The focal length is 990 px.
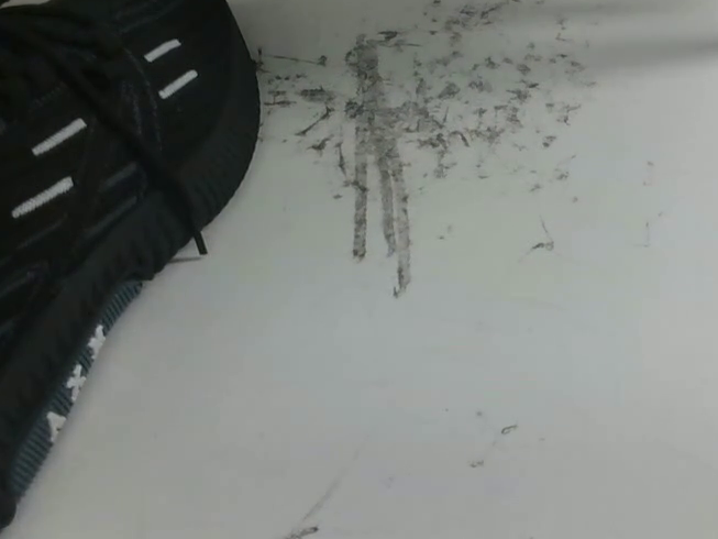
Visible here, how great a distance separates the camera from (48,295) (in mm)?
286

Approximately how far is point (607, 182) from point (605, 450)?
106 millimetres

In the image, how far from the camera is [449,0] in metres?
0.423

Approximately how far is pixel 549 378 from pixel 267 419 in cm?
8.1

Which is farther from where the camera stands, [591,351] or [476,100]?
[476,100]

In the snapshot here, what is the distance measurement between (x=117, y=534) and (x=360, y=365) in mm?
80

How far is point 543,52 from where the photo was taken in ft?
1.269

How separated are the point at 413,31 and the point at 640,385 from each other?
20.0 centimetres

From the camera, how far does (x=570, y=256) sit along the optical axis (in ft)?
1.013

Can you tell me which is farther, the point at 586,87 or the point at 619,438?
the point at 586,87

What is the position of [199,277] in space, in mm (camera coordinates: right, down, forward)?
(-52, 3, 333)

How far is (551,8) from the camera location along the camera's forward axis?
40.6 centimetres

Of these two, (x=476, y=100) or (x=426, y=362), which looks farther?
(x=476, y=100)

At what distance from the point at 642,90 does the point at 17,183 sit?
21.6 centimetres

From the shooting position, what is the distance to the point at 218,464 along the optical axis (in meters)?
0.279

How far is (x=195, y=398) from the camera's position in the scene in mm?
297

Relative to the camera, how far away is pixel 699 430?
25.8 cm

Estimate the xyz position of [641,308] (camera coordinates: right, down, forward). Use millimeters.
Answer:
(83, 12, 289)

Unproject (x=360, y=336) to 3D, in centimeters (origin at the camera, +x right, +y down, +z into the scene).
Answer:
(0.0, 2.0, 30.2)

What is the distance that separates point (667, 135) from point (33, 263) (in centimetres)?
21.0

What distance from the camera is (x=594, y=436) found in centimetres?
26.3
